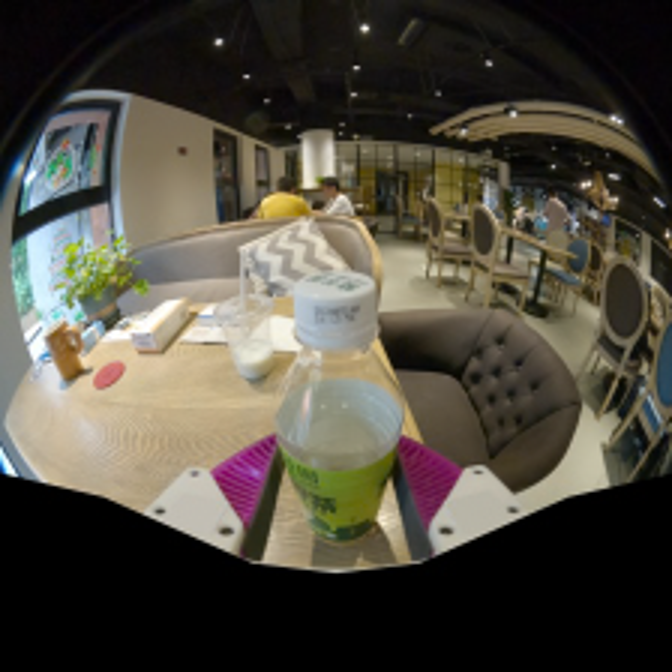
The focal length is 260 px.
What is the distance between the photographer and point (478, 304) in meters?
2.401

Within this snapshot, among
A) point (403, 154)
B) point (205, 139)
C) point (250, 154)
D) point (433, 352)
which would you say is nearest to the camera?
point (433, 352)

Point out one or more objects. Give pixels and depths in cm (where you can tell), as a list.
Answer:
- grey armchair [496,376]: 61.2 cm
- clear plastic bottle [340,421]
- round wooden counter [121,421]
- glass [253,346]

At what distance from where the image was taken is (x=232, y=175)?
3.644 metres

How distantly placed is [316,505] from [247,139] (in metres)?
5.440

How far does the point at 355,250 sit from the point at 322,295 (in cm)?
126.3

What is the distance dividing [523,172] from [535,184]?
0.517 meters

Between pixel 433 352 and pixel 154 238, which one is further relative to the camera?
pixel 154 238

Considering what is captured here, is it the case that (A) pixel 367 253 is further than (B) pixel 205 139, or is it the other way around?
(B) pixel 205 139

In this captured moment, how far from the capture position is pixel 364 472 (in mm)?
98

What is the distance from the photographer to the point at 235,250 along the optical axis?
4.736 feet

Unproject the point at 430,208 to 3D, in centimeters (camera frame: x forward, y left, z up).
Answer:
(251.8, -102.1, 138.7)

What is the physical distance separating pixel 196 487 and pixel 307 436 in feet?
0.169

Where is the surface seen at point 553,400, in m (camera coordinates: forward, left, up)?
(0.374, -0.433, -0.132)

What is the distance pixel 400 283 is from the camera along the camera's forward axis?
9.668 ft

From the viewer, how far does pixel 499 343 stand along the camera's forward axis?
62.4 cm

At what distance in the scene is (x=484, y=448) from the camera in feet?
1.794

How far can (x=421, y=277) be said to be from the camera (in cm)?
311.8
